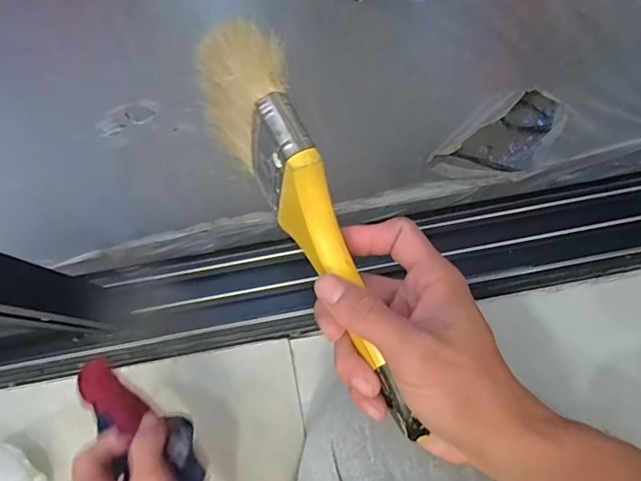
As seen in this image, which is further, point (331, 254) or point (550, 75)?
point (550, 75)

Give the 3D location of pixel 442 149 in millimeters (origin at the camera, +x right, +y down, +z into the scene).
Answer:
(148, -110, 562)

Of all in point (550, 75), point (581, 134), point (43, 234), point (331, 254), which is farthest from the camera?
point (43, 234)

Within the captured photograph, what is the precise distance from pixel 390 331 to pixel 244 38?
0.532 ft

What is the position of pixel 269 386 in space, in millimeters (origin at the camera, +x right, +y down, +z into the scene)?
(-52, 148, 469)

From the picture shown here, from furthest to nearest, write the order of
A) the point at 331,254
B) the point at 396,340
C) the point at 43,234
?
1. the point at 43,234
2. the point at 331,254
3. the point at 396,340

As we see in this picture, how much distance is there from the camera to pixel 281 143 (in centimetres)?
22.4

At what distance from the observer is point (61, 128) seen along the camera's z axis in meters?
0.638

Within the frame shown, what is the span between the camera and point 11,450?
0.449 meters

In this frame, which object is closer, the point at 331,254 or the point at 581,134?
the point at 331,254

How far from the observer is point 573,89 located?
469mm

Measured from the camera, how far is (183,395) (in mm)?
470

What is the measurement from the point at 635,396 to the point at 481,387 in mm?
353

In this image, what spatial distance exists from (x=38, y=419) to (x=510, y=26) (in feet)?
1.889

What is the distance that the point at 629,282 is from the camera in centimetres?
47.7

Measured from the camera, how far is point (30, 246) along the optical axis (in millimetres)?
613

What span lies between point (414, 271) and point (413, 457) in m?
0.108

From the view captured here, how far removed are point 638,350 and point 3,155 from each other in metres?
0.759

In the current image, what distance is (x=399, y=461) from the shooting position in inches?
10.64

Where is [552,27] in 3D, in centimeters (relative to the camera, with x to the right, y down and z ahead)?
(19.2, -17.7, 38.4)

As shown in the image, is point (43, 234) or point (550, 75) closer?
point (550, 75)

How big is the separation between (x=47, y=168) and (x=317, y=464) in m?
0.540

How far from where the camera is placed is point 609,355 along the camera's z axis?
46.5 cm
